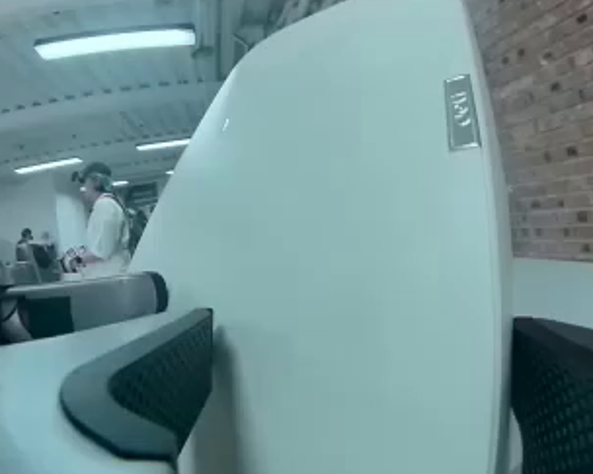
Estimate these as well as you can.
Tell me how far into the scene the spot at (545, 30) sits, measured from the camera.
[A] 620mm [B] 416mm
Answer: [A]
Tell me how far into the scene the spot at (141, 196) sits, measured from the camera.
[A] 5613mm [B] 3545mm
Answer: [A]
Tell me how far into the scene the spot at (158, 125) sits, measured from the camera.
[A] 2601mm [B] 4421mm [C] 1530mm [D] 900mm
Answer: [B]
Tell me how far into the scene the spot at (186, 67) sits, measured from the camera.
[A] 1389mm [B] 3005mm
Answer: [B]
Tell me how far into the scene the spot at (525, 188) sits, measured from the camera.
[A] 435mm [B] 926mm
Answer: [B]
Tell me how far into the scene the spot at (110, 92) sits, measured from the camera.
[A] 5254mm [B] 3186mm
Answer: [B]
